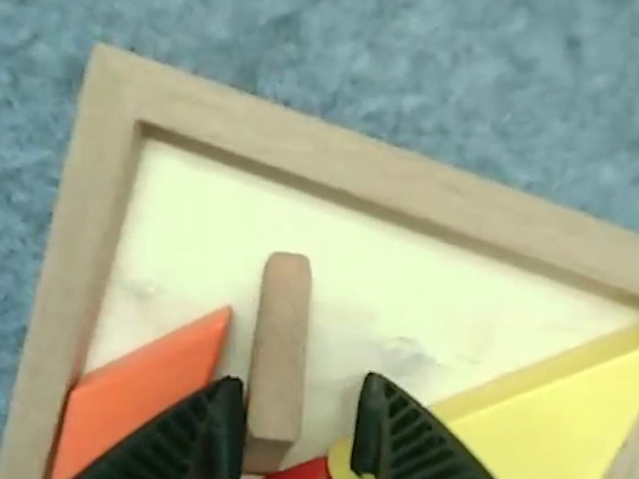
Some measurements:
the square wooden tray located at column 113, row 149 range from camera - 10.8 centimeters
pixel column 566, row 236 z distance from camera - 11.1 centimeters
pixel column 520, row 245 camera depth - 11.2 centimeters
